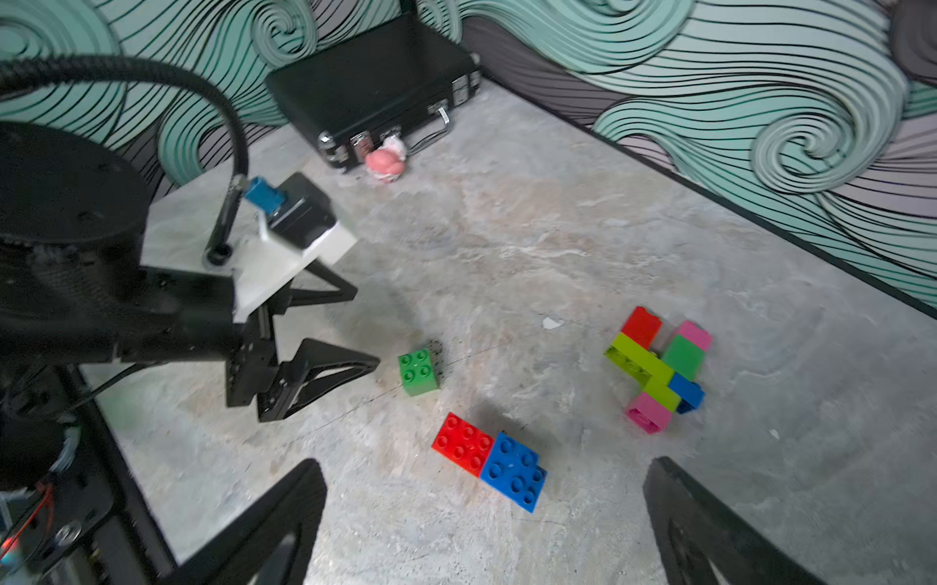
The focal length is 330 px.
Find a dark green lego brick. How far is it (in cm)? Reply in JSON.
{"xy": [417, 376], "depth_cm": 34.2}
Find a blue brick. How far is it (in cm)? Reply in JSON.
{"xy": [512, 474], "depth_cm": 24.2}
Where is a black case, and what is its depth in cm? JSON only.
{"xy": [366, 90], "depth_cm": 51.6}
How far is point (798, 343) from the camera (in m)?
0.403
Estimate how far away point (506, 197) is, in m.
0.505
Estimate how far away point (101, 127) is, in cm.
45.9
